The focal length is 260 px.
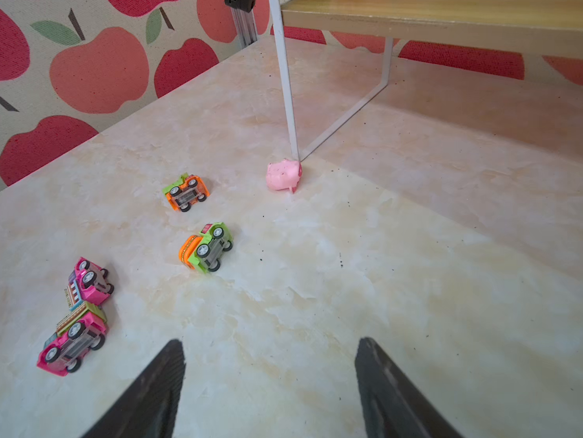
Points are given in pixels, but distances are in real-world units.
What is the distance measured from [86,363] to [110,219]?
172 millimetres

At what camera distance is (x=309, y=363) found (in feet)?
0.688

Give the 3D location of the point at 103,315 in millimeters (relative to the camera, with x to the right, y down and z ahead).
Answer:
(-186, 89, 251)

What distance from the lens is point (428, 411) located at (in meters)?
0.069

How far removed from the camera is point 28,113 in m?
0.435

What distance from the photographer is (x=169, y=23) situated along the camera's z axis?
1.764ft

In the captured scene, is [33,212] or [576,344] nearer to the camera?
[576,344]

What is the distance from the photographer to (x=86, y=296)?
24.3 centimetres

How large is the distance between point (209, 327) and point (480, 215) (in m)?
0.267

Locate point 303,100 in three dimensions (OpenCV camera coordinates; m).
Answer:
(0.019, -0.184, 0.430)

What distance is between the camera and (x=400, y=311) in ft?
0.732

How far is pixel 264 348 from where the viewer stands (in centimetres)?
21.9

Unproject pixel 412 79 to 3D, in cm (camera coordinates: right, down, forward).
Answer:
(18.6, -20.3, 41.4)

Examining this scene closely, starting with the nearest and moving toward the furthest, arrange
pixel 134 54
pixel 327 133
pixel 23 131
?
1. pixel 327 133
2. pixel 23 131
3. pixel 134 54

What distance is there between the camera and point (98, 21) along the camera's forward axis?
44.8 centimetres

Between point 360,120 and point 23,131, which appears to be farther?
point 23,131

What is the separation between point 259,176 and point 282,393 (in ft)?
0.733

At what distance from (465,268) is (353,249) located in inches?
3.51

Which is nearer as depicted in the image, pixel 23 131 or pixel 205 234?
pixel 205 234

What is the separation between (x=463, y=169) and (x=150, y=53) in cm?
62.3

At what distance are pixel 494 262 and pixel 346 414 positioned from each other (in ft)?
0.541

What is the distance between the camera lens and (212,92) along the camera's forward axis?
503 mm

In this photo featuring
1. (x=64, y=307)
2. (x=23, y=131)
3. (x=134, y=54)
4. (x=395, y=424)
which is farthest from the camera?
(x=134, y=54)
